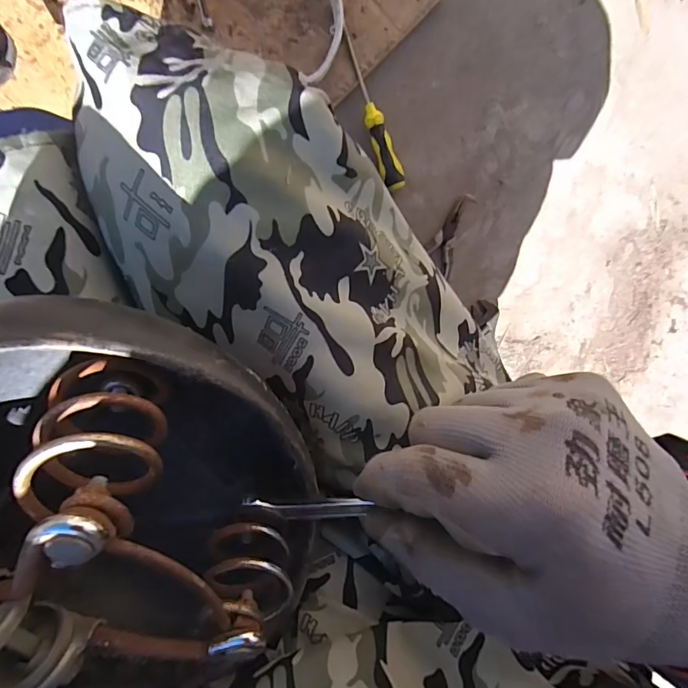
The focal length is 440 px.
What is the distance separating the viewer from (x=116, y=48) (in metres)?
0.191

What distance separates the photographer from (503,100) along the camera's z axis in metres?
0.655

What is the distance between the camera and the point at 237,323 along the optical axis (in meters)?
0.212

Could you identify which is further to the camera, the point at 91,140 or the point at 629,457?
the point at 91,140

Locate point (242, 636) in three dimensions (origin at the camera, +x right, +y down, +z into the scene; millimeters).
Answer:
(-41, 117, 179)

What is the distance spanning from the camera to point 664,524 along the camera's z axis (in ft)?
0.461

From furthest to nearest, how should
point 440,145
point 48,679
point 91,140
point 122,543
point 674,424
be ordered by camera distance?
1. point 674,424
2. point 440,145
3. point 91,140
4. point 48,679
5. point 122,543

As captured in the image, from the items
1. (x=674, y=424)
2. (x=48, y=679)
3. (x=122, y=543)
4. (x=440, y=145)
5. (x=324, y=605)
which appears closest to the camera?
(x=122, y=543)

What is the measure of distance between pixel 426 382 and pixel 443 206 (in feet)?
1.569

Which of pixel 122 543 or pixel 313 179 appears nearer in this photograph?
pixel 122 543

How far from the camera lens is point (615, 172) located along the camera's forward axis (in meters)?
0.689

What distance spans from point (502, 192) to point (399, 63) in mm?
238

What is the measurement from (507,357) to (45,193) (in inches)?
25.14

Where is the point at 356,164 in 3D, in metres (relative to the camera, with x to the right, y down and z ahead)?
(0.007, -0.092, 0.228)

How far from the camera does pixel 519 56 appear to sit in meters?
0.649

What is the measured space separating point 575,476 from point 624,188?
2.386 ft

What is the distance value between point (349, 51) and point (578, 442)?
63.0cm

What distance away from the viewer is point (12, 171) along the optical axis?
18.9cm

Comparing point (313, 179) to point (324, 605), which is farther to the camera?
point (324, 605)

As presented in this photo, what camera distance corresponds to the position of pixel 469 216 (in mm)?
666

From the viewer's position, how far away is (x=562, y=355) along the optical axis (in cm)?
70.7

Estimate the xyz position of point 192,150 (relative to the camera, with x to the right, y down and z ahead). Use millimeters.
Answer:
(-62, -79, 183)

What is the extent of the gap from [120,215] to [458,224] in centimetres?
54.9
